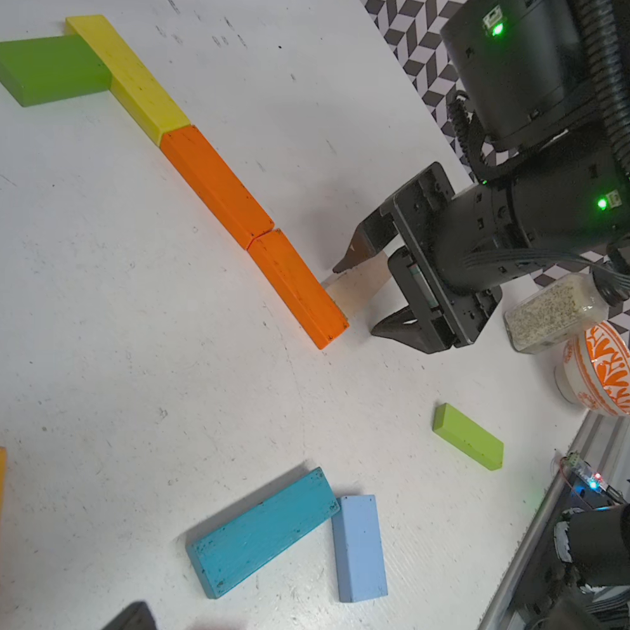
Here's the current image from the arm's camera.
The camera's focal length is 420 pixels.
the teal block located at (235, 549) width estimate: 29 millimetres
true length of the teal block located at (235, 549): 92 millimetres
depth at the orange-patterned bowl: 444 millimetres
